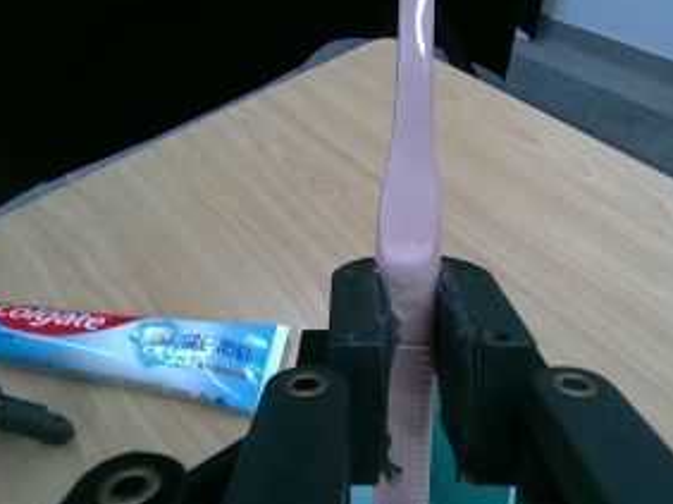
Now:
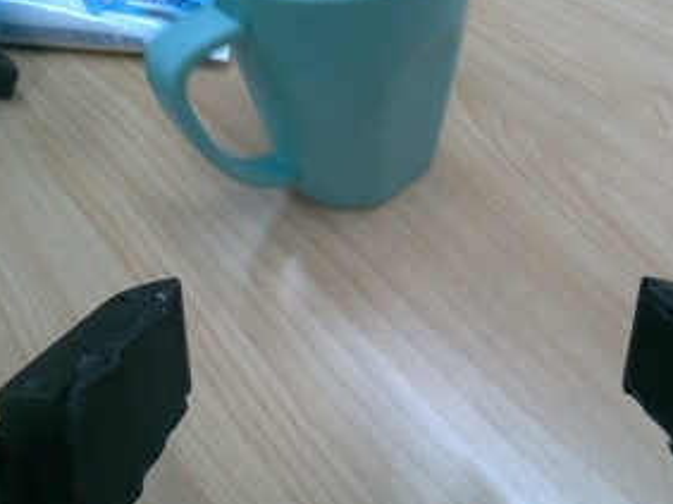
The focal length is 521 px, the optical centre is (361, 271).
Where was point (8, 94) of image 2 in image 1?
[62, 442]
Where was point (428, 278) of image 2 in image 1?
out of view
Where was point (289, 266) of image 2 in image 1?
out of view
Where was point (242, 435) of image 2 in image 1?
out of view
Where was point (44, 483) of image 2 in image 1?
on the gripper
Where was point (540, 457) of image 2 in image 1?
out of view
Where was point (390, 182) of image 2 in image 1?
out of view
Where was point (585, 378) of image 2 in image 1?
out of view
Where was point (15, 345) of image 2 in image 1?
out of view
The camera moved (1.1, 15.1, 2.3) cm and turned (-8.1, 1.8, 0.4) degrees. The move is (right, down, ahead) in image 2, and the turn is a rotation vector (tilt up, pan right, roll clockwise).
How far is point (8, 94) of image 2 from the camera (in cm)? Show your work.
In image 1: (62, 442)
Lens distortion: small
Corrected for the turn = (62, 442) rotated by (8.1, -1.8, -0.4) degrees = (52, 368)
Parallax in y = 368 − 94 = 274 px
Pixels from centre = 368 − 271 = 97 px
Depth = (focal length × move down − pixels from centre × move ahead) / parallax = (521 × 15.1 − 97 × 2.3) / 274 = (7867.1 − 223.1) / 274 = 7644 / 274 = 27.9 cm
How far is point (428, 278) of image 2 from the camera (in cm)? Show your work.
In image 1: out of view, so can't triangulate
Depth ≈ 20.6 cm
